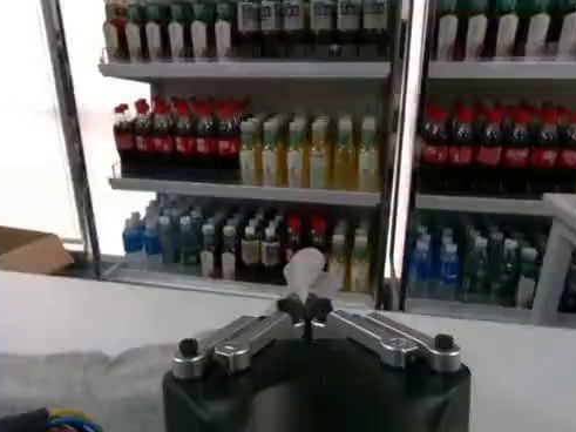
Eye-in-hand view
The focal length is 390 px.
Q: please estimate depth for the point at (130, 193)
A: The point at (130, 193) sits about 82 in away.
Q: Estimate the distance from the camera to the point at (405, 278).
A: Roughly 44 in from the viewpoint.
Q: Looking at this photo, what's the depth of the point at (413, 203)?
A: That's 41 in.
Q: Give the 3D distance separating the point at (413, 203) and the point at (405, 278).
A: About 9 in apart.
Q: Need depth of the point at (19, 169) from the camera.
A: Its depth is about 87 in.
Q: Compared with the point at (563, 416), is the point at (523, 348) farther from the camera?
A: yep
